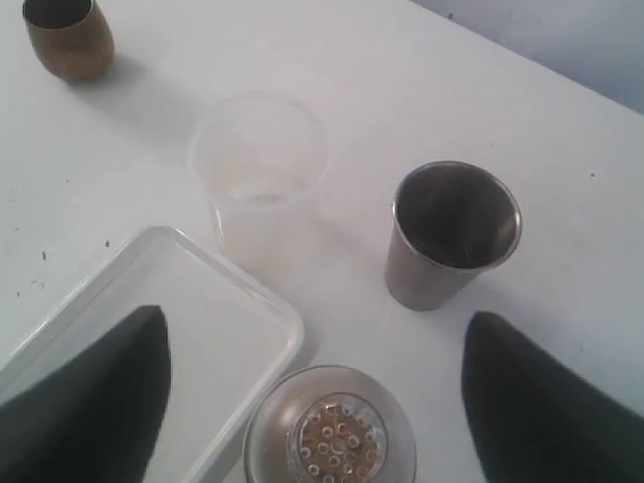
depth reading for point (526, 156): 574 mm.
point (306, 65) vs point (595, 234) farther: Point (306, 65).
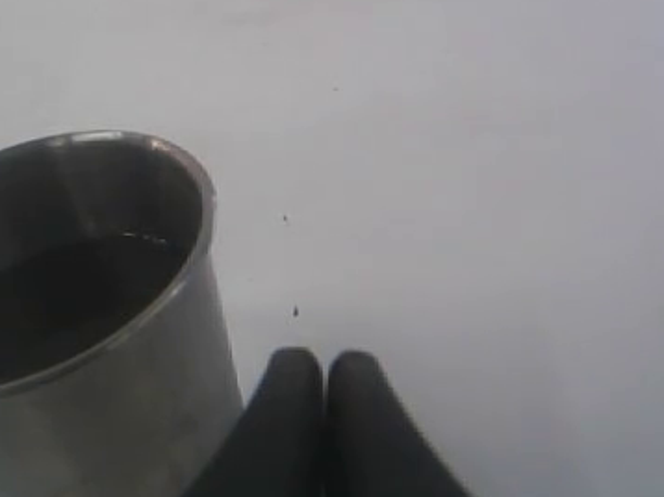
depth reading for point (99, 271): 255 mm.
point (80, 251) vs point (145, 80) farther: Point (145, 80).
